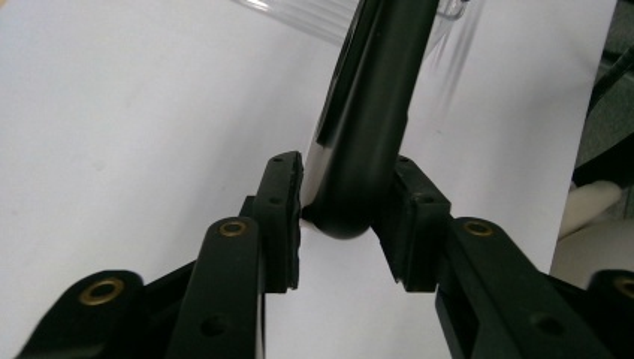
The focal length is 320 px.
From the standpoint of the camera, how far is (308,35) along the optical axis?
28.8 centimetres

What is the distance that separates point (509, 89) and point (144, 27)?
12.92 inches

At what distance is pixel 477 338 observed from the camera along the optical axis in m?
0.061

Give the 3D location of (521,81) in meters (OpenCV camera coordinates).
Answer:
(0.190, -0.090, 0.297)

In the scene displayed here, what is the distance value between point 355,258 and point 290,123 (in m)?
0.119

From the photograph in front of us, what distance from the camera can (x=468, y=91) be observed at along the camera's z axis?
0.950ft

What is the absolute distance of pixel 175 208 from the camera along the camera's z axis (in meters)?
0.243

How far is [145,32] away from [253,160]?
0.148 m

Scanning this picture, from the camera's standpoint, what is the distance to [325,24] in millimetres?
289

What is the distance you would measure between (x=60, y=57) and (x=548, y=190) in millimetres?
422

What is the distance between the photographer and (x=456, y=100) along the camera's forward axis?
286 mm

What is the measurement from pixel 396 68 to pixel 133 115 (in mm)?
244

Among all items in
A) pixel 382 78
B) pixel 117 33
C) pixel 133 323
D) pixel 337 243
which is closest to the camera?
pixel 133 323

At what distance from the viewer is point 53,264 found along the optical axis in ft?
0.742

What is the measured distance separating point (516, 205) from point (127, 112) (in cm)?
32.7

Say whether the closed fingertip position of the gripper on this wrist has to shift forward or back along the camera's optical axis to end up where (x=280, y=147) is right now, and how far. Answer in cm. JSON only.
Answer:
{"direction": "forward", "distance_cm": 14.9}

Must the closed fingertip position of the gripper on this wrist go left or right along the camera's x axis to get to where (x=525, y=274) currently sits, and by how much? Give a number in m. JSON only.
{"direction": "right", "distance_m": 0.030}

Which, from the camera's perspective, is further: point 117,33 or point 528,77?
point 528,77

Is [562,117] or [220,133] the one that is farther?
[562,117]

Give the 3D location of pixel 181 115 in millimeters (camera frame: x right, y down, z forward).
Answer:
(-108, -51, 260)

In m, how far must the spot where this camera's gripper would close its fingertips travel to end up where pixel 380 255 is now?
0.151

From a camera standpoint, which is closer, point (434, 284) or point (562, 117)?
point (434, 284)

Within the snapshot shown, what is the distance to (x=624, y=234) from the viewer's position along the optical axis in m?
0.301

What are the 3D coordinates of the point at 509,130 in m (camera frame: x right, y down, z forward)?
(0.171, -0.042, 0.284)

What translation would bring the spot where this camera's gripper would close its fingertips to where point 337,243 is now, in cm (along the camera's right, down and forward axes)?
(0.6, 4.2, 13.5)

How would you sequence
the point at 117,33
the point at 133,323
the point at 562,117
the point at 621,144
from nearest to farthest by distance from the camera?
1. the point at 133,323
2. the point at 117,33
3. the point at 562,117
4. the point at 621,144

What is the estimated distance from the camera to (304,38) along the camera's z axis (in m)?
0.287
